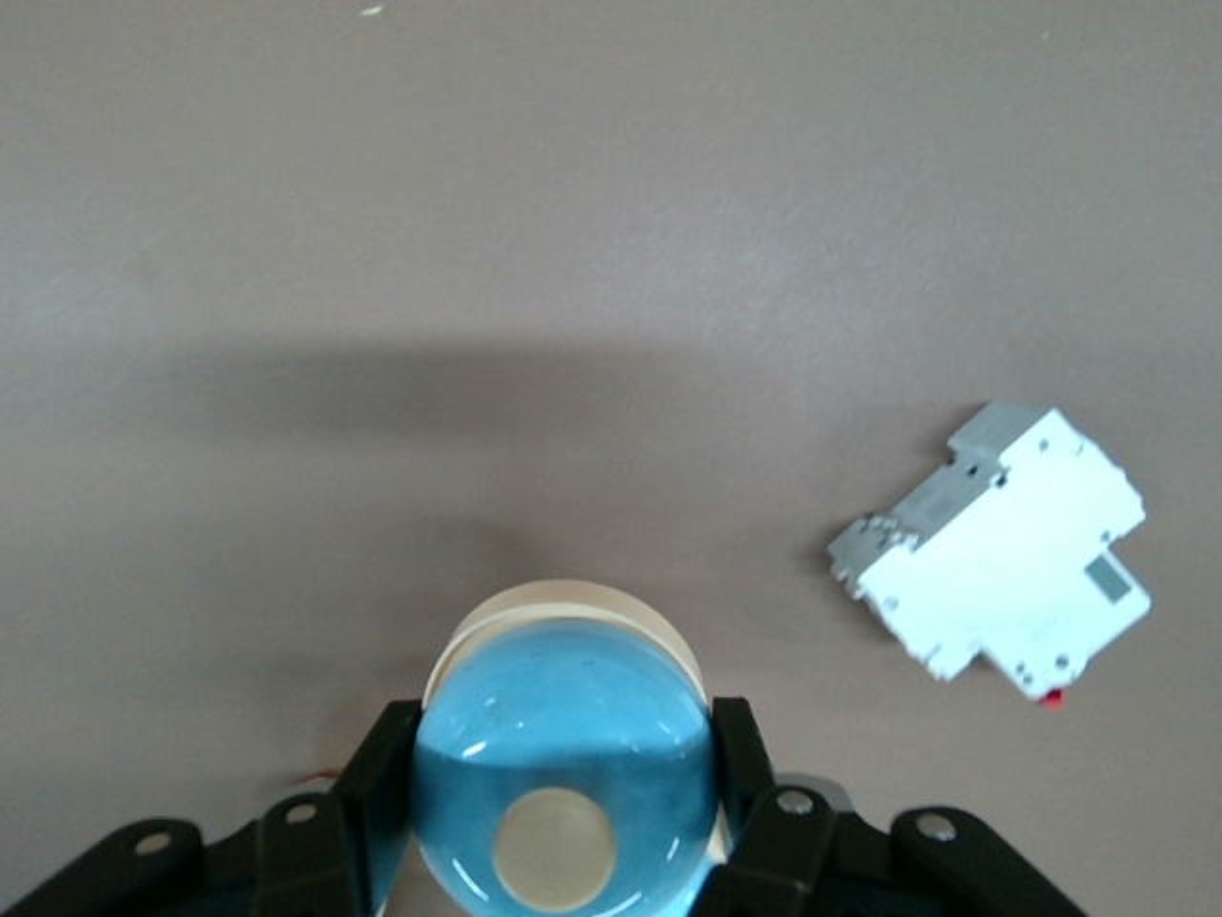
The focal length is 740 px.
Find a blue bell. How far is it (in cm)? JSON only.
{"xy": [558, 774], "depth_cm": 12.3}
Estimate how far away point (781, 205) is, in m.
0.229
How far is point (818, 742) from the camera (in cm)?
25.7
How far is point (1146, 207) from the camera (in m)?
0.226
